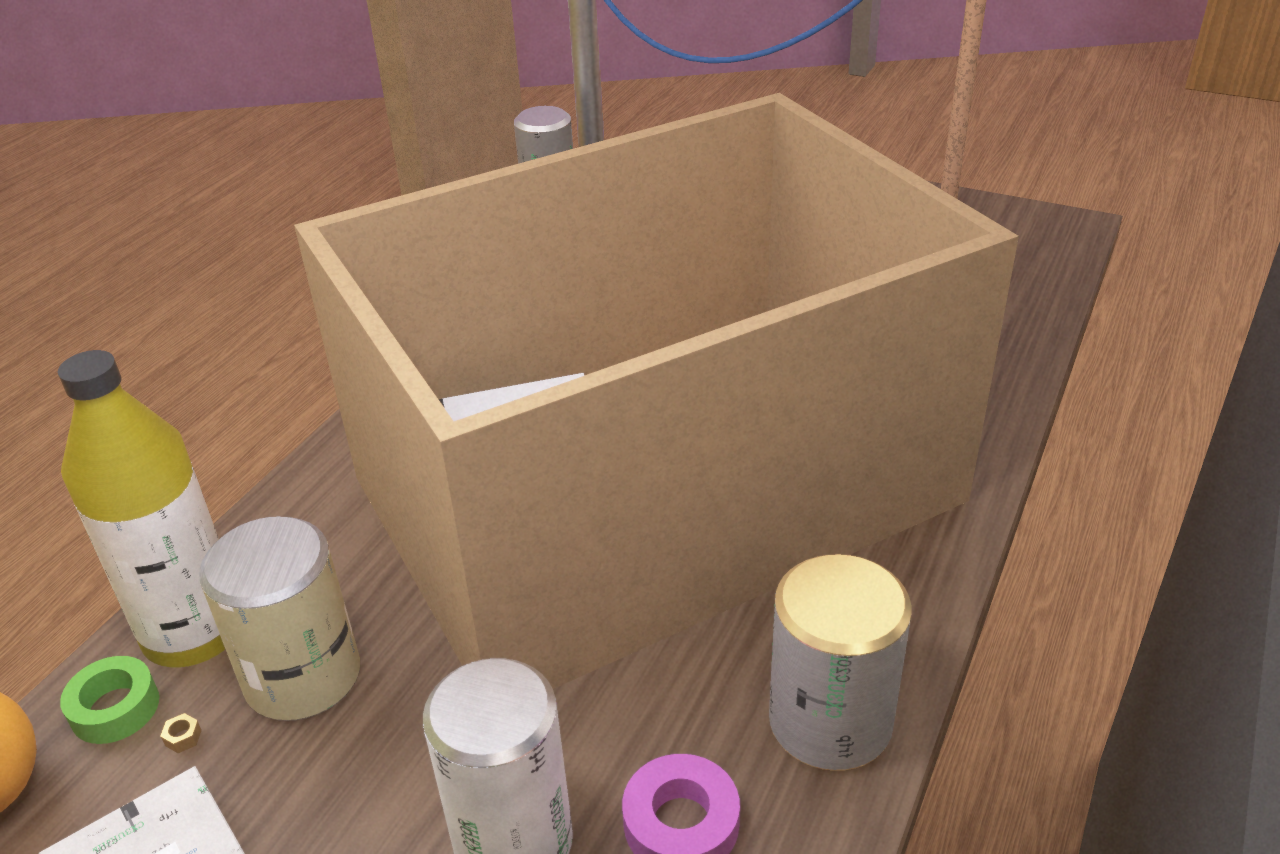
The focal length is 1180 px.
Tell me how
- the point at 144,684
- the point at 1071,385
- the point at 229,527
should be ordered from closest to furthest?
the point at 144,684
the point at 229,527
the point at 1071,385

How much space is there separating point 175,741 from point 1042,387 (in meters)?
0.70

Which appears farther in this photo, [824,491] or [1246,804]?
[824,491]

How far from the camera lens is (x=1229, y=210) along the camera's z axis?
285.3 centimetres

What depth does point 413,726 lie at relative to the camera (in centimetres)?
72.3

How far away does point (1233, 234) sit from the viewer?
276.5cm

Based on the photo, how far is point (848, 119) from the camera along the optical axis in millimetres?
3328

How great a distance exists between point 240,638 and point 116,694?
0.13m

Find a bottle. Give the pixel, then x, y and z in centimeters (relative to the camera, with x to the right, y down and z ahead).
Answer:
(140, 511), at (-29.0, 4.9, 68.5)

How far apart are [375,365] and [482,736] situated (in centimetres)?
22.8

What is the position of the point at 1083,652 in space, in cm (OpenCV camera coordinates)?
(68.2, 34.7, 181.4)

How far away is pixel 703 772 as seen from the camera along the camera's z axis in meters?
0.67

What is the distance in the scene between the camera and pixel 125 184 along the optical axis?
10.412 feet

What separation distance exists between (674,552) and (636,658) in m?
0.08

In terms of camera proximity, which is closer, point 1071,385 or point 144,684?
point 144,684

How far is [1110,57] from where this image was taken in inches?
141.91

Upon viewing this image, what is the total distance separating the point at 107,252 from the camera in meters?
2.89

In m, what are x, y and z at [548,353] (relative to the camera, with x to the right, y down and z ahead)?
(-0.071, -0.057, 0.917)
